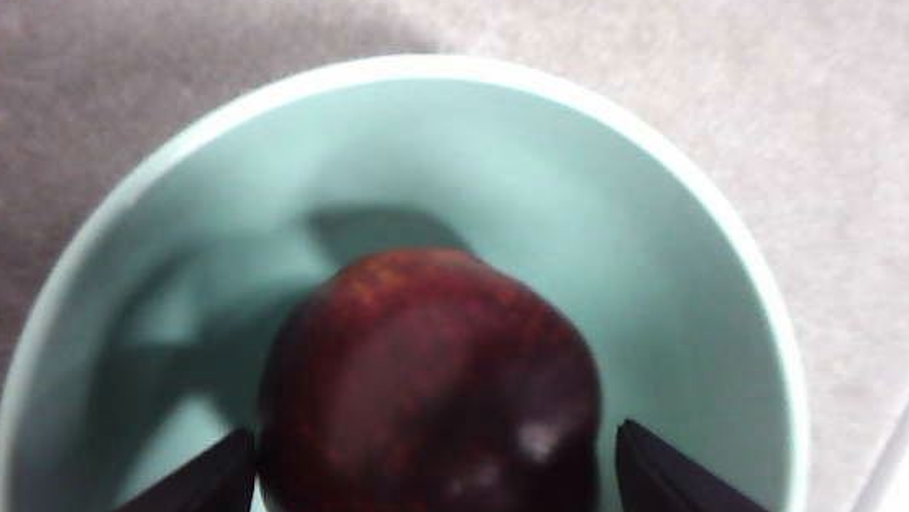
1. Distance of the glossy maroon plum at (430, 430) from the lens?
0.098 m
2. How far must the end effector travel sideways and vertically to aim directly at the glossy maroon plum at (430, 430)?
0.002 m left; 0.016 m up
